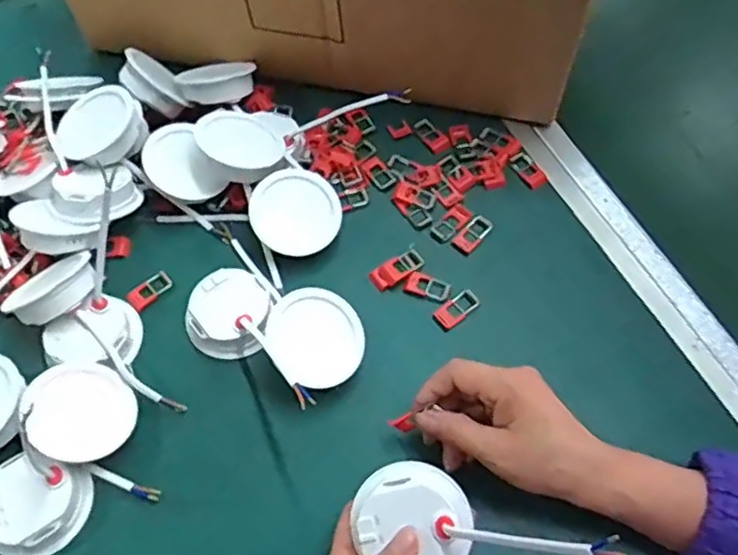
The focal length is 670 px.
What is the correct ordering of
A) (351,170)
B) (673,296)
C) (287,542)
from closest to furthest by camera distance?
1. (287,542)
2. (673,296)
3. (351,170)

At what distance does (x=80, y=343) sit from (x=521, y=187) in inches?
14.98

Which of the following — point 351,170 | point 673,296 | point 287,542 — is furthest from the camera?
point 351,170

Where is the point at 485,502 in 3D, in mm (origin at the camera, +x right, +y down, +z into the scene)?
(79, 153, 457)

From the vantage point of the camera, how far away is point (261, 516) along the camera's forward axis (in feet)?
1.538

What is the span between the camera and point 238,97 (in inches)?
23.90

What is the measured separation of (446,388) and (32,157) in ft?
1.336

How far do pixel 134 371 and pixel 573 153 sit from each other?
41.7 cm

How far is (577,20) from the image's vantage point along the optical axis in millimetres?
519

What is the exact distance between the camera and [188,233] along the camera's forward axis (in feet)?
1.864

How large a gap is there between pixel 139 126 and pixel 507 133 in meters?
0.323

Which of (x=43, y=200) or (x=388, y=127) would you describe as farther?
(x=388, y=127)

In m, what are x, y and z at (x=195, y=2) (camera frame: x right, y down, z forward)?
(-0.148, -0.235, 0.573)

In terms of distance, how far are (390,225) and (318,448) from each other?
0.642 feet

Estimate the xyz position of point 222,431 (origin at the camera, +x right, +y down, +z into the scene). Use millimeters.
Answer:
(-106, 112, 486)

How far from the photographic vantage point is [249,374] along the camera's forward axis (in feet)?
1.660

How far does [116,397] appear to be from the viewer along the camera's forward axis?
0.480 metres

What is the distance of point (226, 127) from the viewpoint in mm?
563

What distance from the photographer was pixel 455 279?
1.771ft

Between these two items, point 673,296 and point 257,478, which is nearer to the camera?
point 257,478

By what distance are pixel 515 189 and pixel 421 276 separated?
12.3 centimetres

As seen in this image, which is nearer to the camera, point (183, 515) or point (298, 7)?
point (183, 515)

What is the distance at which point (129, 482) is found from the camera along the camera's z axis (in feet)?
1.536
